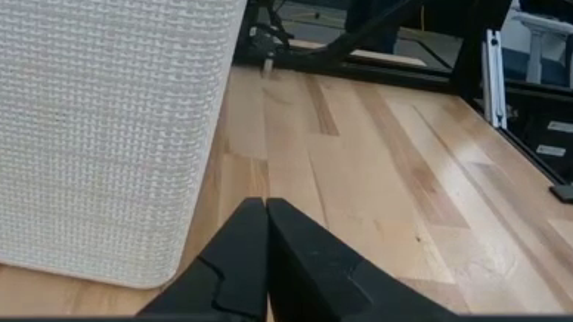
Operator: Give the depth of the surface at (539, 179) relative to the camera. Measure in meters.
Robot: 0.562 metres
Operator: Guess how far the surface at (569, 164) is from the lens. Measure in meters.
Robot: 0.808 metres
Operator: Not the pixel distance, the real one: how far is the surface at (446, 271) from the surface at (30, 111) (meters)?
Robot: 0.307 metres
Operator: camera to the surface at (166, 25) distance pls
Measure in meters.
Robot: 0.225 metres
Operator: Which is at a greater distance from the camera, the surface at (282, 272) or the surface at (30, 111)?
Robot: the surface at (30, 111)
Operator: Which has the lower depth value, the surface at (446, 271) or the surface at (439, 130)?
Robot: the surface at (446, 271)
